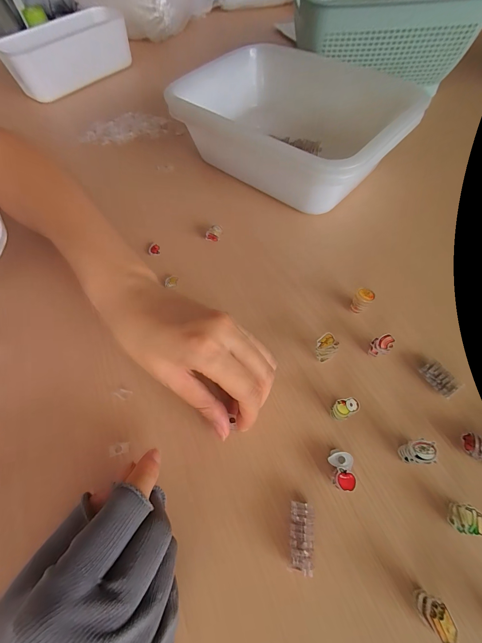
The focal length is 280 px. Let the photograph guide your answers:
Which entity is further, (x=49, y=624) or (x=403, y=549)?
(x=403, y=549)

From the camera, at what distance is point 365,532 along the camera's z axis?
17.3 centimetres

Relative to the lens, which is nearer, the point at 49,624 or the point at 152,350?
the point at 49,624

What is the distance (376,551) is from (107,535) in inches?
6.11

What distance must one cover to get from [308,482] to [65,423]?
186 millimetres

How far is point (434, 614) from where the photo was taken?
14.3 cm

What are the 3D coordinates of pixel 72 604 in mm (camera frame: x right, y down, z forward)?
(-68, 114, 111)

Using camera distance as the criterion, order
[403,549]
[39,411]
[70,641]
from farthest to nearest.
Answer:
1. [39,411]
2. [403,549]
3. [70,641]

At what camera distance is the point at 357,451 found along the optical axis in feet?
0.642

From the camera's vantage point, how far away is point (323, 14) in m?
0.348

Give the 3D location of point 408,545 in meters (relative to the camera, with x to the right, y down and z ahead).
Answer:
(0.103, 0.137, 0.170)

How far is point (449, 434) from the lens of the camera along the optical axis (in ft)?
0.650

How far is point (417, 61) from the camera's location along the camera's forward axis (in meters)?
0.391

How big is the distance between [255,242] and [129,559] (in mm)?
264

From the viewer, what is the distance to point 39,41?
443 millimetres

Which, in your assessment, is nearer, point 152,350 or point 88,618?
point 88,618

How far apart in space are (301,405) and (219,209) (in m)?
0.241

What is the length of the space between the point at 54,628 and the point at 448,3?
2.081ft

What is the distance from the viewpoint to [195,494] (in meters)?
0.186

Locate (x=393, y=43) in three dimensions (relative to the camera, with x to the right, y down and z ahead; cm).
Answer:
(20.4, -37.3, 37.3)

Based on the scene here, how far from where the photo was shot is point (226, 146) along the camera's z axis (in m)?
0.299

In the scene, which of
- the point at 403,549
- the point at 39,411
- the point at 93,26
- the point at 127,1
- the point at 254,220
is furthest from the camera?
the point at 127,1

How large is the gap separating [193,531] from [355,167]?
301 millimetres
